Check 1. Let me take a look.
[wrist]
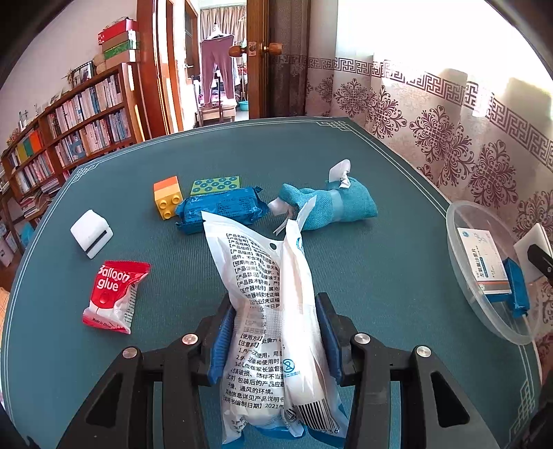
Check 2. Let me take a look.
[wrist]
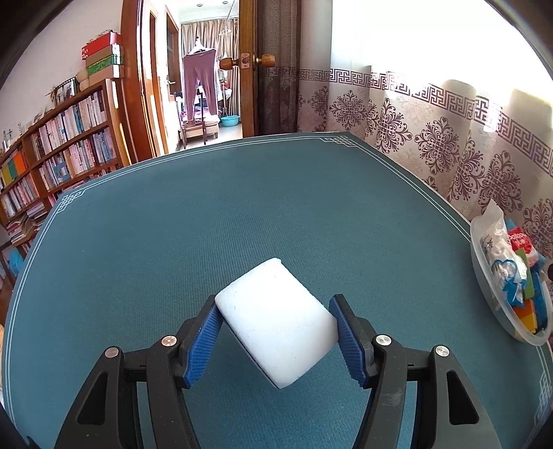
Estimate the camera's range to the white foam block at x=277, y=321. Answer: 9.8 cm
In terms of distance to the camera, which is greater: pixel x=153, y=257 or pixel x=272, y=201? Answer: Pixel x=272, y=201
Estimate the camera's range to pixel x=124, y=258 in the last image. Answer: 19.5 cm
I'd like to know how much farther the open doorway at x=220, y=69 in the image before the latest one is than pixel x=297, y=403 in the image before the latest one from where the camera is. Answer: 181.8 cm
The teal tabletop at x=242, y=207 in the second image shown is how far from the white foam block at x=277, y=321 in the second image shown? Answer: 18.5 cm
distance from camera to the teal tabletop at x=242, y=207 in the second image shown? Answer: 25.8 cm
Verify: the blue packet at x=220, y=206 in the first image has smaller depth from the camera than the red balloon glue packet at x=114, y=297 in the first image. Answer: No
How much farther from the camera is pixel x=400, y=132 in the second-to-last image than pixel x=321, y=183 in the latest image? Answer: 8.2 cm
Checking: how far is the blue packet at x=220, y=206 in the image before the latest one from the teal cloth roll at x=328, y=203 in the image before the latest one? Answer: 10.8 cm
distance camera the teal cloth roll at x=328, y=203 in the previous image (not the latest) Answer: 20.2 cm
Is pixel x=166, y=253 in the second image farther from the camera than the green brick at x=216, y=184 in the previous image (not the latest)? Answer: No
